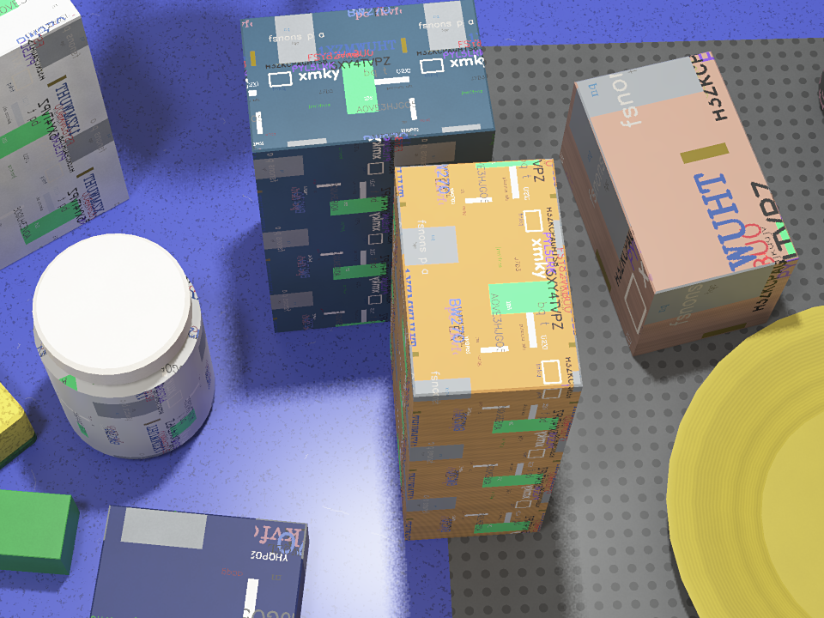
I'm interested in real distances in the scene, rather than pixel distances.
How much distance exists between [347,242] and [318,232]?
0.017m

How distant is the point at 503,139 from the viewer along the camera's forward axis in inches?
33.93

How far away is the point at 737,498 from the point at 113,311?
298 mm

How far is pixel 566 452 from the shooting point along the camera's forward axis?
789 millimetres

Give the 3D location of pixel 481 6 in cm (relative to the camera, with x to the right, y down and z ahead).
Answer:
(3.8, -16.3, 89.8)

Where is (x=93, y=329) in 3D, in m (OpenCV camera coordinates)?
(-0.134, 0.008, 0.700)

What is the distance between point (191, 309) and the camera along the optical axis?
0.716m

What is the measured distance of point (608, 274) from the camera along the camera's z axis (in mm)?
816

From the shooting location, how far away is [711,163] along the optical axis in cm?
77.6

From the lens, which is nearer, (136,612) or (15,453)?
(136,612)

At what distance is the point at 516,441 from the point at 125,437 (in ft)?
0.632

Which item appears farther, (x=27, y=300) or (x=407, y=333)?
(x=27, y=300)

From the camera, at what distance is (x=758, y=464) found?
782 mm

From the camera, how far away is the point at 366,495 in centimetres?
77.7

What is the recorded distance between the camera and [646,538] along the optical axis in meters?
0.771

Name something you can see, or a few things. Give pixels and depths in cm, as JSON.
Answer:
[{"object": "box", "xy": [480, 346], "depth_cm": 61.9}]

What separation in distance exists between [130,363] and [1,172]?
12.6 cm

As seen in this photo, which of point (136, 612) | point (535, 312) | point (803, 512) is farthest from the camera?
point (803, 512)
